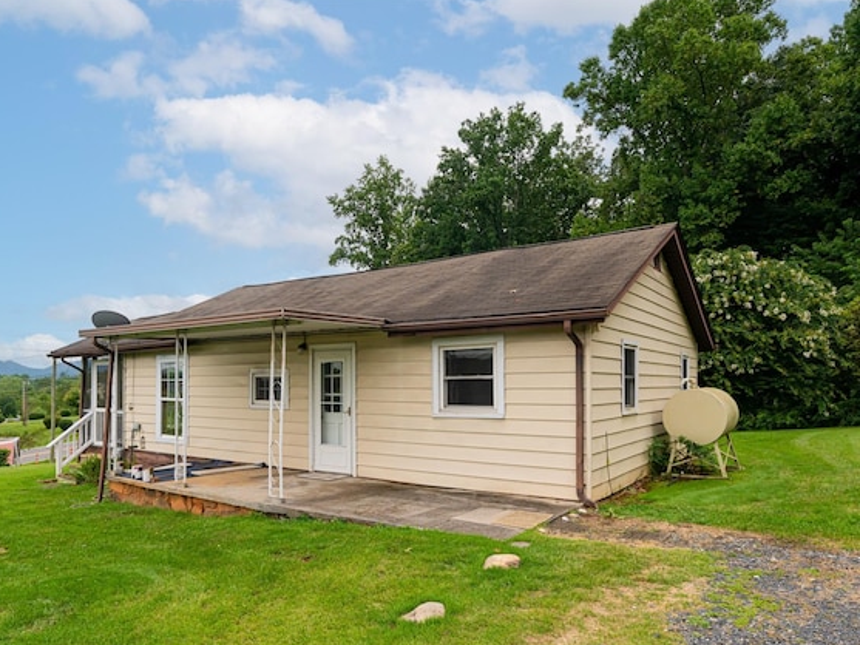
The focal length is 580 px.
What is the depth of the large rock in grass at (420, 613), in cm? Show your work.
Opposite edges: (400, 618), (445, 607)
Physical size ≈ 30.2 cm
Size in the image = √((445 − 400)² + (618 − 607)²) = 46 px
Distance = focal length × physical size / size in the image = 580 × 30.2 / 46 = 380.8 cm
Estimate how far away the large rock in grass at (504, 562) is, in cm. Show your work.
Opposite edges: (483, 561), (520, 561)
Physical size ≈ 29.6 cm
Size in the image = 520 − 483 = 37 px
Distance = focal length × physical size / size in the image = 580 × 29.6 / 37 = 464.0 cm
